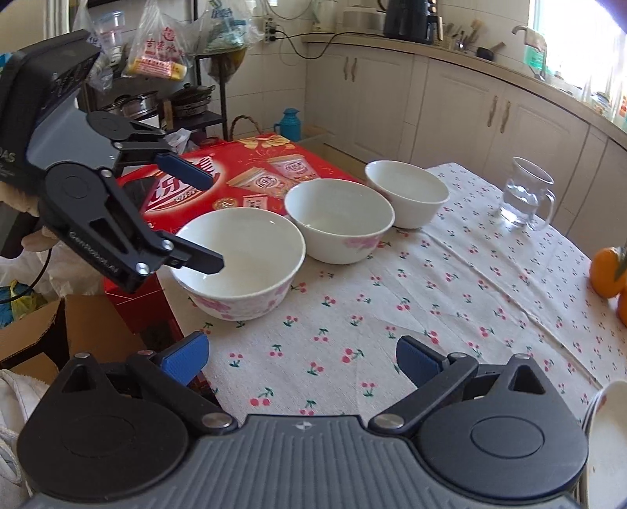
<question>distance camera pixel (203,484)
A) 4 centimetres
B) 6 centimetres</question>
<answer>A</answer>
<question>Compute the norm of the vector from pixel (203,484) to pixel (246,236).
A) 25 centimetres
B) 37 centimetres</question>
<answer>A</answer>
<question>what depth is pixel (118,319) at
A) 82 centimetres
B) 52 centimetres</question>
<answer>B</answer>
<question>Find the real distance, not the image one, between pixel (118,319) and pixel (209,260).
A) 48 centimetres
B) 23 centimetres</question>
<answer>A</answer>
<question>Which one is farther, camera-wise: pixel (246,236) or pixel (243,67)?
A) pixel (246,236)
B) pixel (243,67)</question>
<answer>B</answer>
